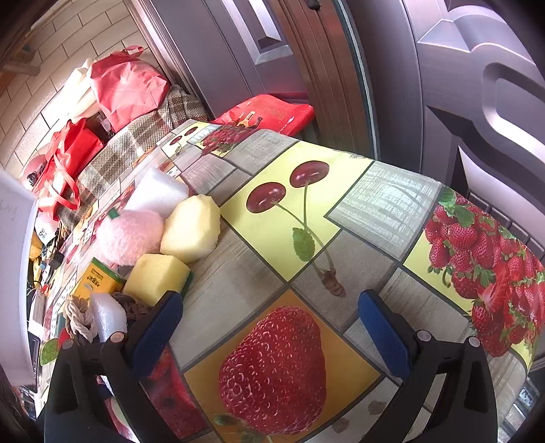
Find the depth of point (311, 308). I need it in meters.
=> around 0.118 m
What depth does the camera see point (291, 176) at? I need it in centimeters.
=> around 19.6 cm
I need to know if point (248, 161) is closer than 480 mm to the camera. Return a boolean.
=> true
